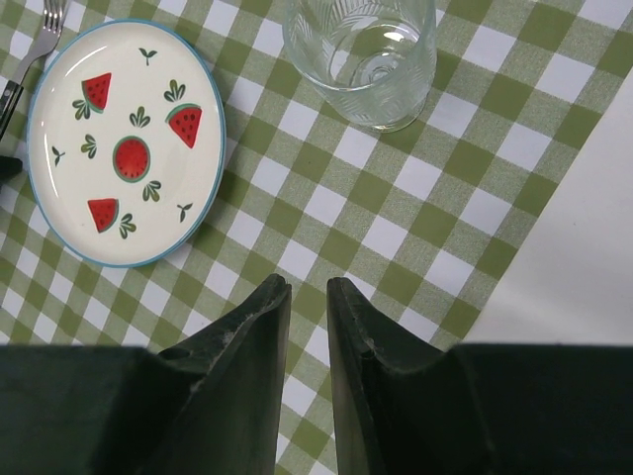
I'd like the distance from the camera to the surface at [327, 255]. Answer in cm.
Depth: 29.2 centimetres.
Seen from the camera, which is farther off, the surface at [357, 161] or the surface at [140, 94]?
I think the surface at [140, 94].
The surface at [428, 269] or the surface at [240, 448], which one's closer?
Closer: the surface at [240, 448]
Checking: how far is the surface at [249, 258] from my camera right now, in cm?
31.2 centimetres.
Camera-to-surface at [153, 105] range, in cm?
Approximately 32.5 centimetres.
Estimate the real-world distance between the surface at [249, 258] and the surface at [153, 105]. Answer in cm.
I get 15.4 centimetres.
